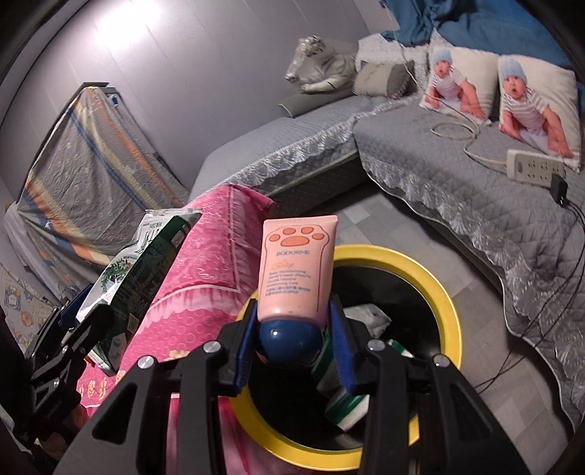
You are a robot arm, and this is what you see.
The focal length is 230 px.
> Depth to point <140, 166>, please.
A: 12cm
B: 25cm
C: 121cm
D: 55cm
C
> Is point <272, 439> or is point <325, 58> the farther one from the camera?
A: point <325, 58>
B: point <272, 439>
A
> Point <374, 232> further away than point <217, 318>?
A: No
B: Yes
B
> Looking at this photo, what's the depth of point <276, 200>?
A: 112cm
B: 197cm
A
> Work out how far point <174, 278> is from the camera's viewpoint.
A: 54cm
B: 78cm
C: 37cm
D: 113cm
C
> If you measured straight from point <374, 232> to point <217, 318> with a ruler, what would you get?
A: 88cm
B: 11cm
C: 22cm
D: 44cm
A
